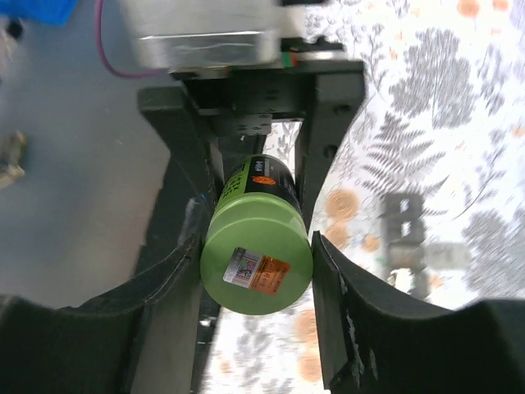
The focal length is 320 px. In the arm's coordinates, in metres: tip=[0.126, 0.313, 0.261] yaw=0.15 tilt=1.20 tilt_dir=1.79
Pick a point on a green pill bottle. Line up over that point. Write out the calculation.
Green pill bottle: at (256, 258)
Where the gripper would land: (259, 242)
Gap right in the image ~ 0.001 m
Gap up in the image ~ -0.009 m
Image right, in the arm's axes = (cos(yaw), sin(yaw)) = (cos(0.15), sin(0.15)) = (0.989, 0.149)
Image up, in the arm's axes = (-sin(yaw), cos(yaw)) = (-0.149, 0.989)
Move = gap right * image right + gap up * image up = 0.001 * (0.989, 0.149) + (-0.009) * (-0.149, 0.989) = (0.002, -0.009) m
New position = tip + move = (0.126, 0.313) + (0.002, -0.009) = (0.128, 0.304) m
Length of the move = sqrt(0.002**2 + (-0.009)**2) = 0.009 m
Lined up to begin with (within 0.02 m)? 0.009 < 0.02, so yes
